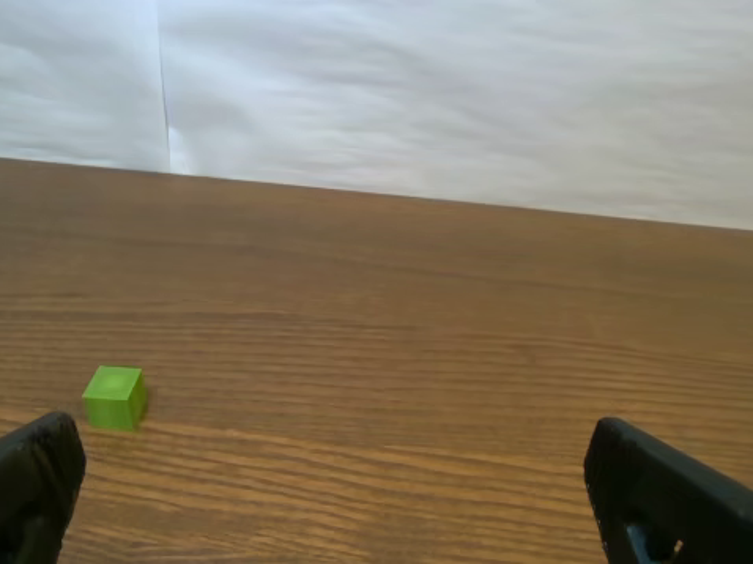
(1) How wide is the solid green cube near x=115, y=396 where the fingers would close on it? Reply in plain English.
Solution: In reality, the solid green cube near x=115, y=396 is 34 mm wide.
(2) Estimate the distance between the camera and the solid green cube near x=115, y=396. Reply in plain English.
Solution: The estimated depth of the solid green cube near x=115, y=396 from the camera is 296 mm.
